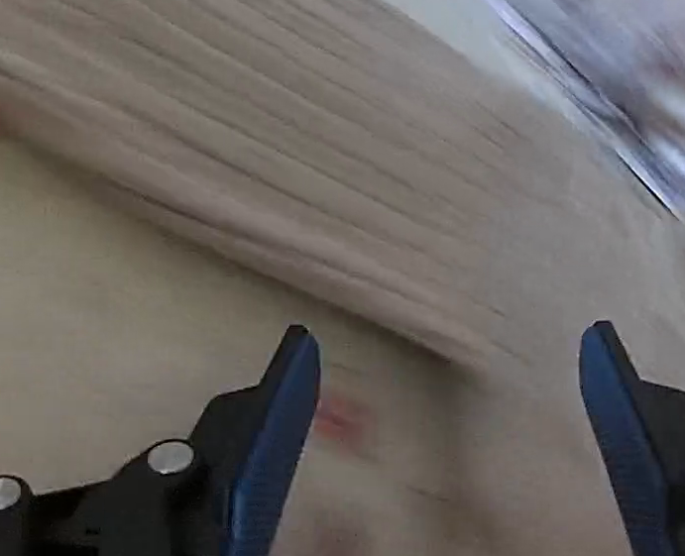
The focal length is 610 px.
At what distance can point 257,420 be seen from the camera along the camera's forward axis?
3.65 inches

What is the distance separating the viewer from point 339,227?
0.17m

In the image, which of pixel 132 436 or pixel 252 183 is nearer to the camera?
pixel 132 436

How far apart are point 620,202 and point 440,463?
0.659 ft

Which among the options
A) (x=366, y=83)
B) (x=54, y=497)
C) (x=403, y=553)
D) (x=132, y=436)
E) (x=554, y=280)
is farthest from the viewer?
(x=554, y=280)

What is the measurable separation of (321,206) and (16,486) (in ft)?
0.36

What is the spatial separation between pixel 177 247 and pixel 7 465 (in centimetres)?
6.1

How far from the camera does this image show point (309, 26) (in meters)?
0.18

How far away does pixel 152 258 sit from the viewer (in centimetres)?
12.7

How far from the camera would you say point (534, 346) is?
0.21 metres

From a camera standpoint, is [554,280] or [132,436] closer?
[132,436]

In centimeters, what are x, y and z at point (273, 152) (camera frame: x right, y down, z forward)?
(-1.9, -3.3, 15.9)

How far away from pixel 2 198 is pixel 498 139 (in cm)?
19.1

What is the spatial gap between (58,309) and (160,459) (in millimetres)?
43

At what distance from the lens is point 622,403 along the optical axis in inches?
3.61

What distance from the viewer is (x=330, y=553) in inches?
5.20

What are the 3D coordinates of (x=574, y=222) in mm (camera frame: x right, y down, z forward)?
(103, -24, 257)

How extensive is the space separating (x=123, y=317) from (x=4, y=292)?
26 mm

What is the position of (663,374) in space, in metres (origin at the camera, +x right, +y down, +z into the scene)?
(0.153, 0.051, 0.264)

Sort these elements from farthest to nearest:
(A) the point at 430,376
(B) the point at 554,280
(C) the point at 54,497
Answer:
(B) the point at 554,280 > (A) the point at 430,376 > (C) the point at 54,497

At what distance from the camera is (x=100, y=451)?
0.352 feet

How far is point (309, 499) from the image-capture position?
0.437 feet

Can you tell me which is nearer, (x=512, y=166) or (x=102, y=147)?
(x=102, y=147)
